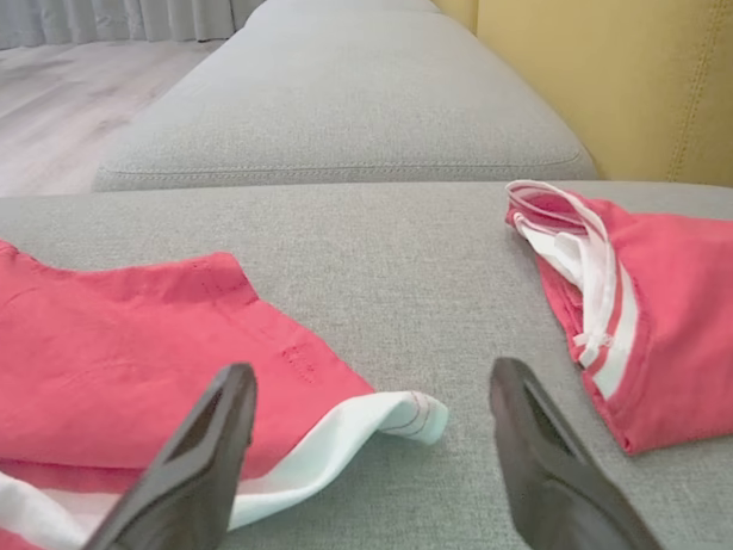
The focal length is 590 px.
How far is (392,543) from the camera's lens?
0.17m

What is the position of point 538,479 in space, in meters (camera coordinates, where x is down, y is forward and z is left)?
(0.028, 0.079, -0.024)

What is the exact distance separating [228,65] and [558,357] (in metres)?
0.83

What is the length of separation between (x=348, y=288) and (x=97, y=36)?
3.87 m

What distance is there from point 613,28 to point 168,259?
58.7 cm

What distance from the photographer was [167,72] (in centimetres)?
277.1

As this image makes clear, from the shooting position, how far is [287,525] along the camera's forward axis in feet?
0.59

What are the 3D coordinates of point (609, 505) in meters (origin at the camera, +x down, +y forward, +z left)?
(0.029, 0.072, -0.031)

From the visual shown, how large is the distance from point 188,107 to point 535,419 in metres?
0.71

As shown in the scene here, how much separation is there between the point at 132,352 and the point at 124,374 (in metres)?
0.02

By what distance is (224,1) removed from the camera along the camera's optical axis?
3468mm

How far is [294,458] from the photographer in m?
0.17

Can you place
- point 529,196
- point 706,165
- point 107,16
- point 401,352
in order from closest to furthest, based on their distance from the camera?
point 401,352
point 529,196
point 706,165
point 107,16

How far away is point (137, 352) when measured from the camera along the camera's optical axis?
0.689 ft

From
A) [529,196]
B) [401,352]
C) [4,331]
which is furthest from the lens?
[529,196]

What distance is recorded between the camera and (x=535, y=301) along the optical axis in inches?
11.23

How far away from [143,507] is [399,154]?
1.859 ft

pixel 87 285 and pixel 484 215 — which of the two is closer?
pixel 87 285

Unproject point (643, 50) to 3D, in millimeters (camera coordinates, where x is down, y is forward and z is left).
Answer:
(-223, 608, -277)

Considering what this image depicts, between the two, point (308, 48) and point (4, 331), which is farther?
point (308, 48)

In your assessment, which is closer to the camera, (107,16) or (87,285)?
(87,285)

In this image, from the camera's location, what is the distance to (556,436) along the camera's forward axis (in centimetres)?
8.6

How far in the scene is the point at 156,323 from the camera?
240 millimetres
